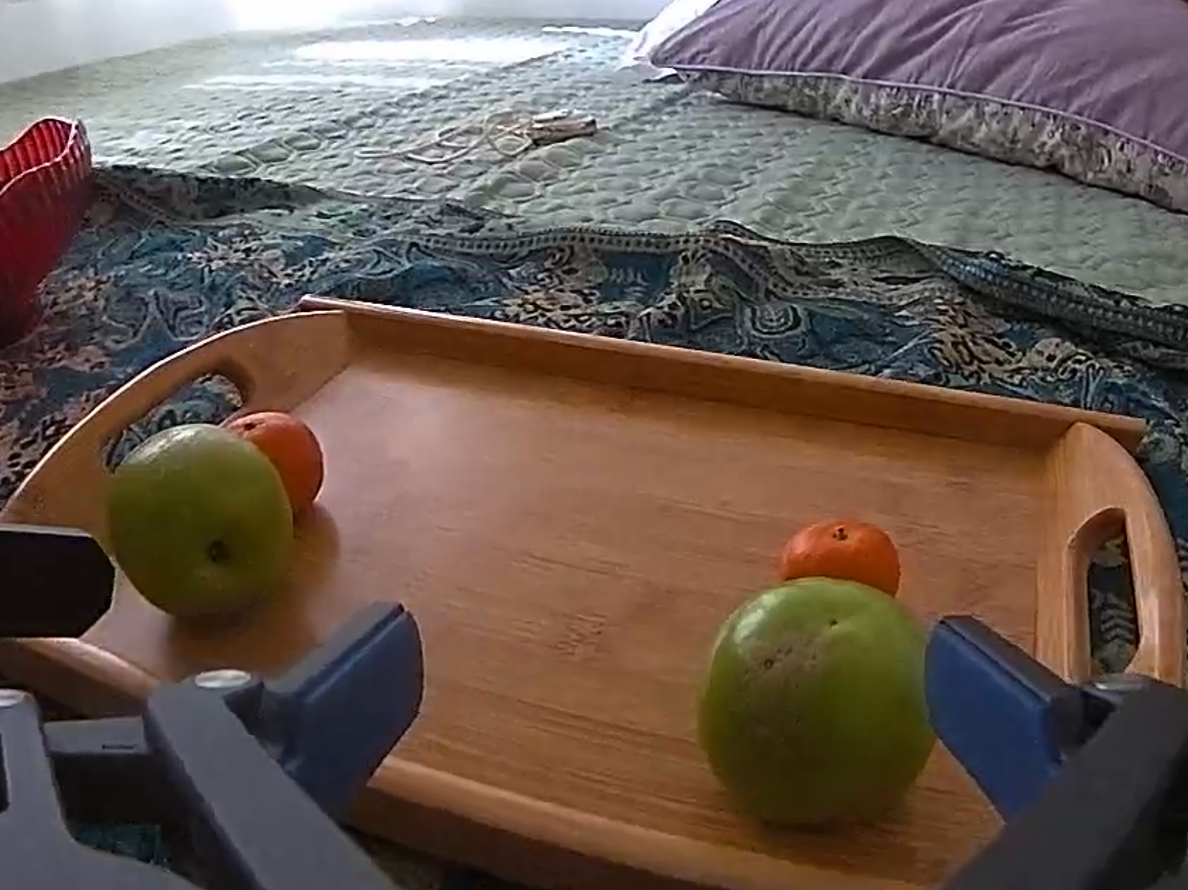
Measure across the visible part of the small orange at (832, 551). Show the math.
Real size: about 3.3 cm
Edge pixels: (786, 545), (899, 561)
Size in pixels = sqrt((899 - 786)^2 + (561 - 545)^2) = 114 px
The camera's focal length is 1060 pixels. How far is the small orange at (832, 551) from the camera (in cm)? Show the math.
Distance from the camera = focal length * real size / size in pixels = 1060 * 3.3 / 114 = 30.7 cm
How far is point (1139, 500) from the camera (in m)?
0.311
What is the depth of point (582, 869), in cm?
21.0
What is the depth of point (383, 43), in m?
1.566
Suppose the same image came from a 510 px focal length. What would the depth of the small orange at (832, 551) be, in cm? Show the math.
Distance from the camera = focal length * real size / size in pixels = 510 * 3.3 / 114 = 14.8 cm
